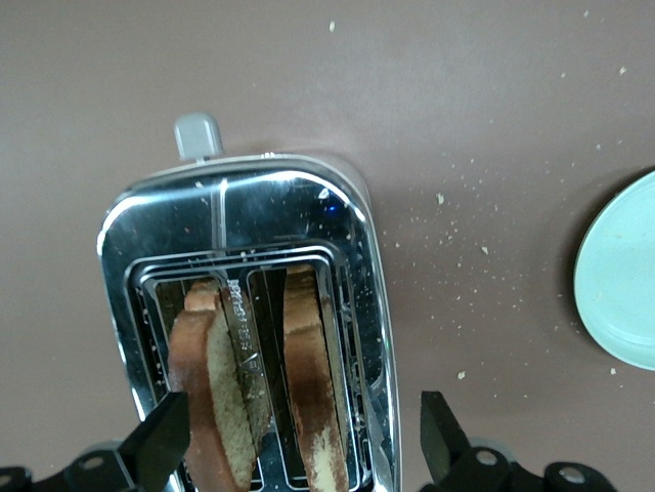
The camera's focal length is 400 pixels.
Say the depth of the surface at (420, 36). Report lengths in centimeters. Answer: I'd say 33.5cm.
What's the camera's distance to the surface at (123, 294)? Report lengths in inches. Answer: The depth is 8.3in.
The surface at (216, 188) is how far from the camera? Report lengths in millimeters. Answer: 193mm from the camera.
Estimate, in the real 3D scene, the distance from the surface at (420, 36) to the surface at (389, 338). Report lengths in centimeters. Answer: I get 26.2cm.
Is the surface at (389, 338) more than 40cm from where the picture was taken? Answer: No.
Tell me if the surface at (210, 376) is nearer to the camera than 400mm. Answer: Yes.
